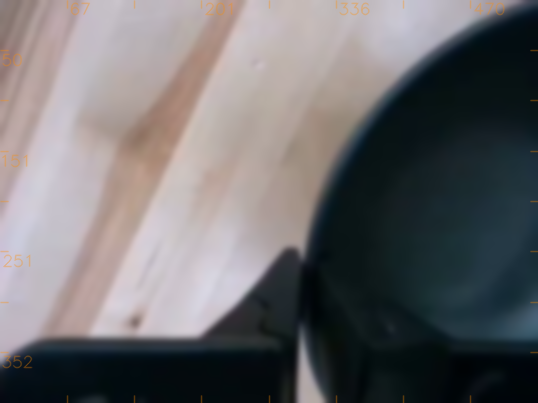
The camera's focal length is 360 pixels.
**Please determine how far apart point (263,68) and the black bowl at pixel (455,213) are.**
Close to 10.2 cm.

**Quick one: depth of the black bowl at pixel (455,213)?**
Depth: 14.7 cm.

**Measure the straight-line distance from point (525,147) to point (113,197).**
~17.6 cm

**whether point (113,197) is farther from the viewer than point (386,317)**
yes

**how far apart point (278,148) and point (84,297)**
Best guess: 11.9 cm.

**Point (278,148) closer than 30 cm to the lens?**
yes

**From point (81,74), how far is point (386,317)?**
Close to 15.6 cm.

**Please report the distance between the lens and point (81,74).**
Depth: 15.7 cm.

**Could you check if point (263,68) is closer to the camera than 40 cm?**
yes

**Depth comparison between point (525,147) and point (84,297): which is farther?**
Point (84,297) is the farther one.

